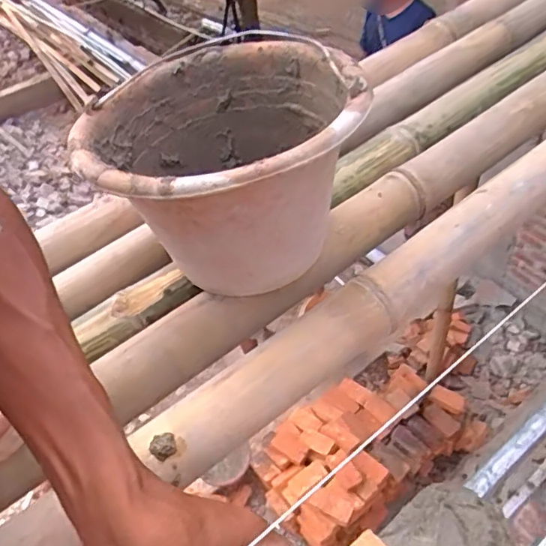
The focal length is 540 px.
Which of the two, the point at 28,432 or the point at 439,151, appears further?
the point at 439,151

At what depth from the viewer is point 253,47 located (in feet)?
1.77

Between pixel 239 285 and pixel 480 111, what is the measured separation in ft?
1.43

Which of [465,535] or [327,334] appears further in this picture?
[327,334]

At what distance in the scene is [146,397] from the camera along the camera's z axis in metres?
0.49

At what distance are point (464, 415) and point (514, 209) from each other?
7.179ft

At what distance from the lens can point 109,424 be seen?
30.9cm

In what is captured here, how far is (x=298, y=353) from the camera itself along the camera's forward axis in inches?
18.70

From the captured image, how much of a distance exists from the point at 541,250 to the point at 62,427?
2713mm

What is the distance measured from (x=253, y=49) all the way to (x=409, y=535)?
0.45 meters

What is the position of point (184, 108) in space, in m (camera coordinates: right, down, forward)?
(-0.090, -0.167, 0.553)

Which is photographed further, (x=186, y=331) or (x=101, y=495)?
(x=186, y=331)

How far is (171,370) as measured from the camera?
1.650 feet

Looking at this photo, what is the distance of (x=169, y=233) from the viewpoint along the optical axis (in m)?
0.46

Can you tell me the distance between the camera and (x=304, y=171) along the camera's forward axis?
0.40 metres

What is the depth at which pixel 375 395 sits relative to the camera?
2416 mm

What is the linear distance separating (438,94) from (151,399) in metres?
0.57

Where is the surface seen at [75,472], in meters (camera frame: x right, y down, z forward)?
(-0.108, 0.109, 0.298)

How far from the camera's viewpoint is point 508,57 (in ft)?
2.52

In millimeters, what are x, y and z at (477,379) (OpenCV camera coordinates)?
(1011, 525, 2696)

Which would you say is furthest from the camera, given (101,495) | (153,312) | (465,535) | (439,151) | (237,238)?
(439,151)

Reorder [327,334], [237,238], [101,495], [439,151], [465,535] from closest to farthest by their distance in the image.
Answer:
[101,495], [465,535], [237,238], [327,334], [439,151]

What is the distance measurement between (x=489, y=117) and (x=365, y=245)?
0.27 metres
